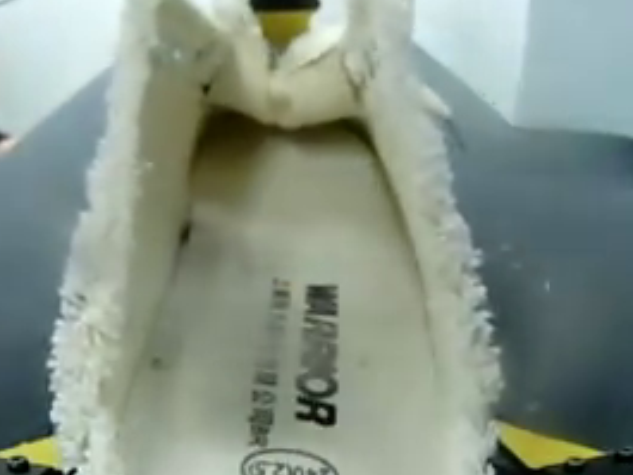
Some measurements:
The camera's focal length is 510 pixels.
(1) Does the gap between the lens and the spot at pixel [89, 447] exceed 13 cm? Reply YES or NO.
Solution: NO
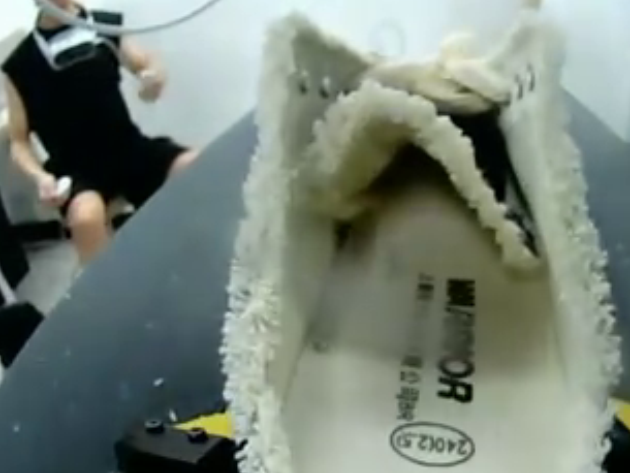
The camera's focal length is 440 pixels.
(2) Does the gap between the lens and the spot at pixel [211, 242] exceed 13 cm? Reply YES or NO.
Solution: YES
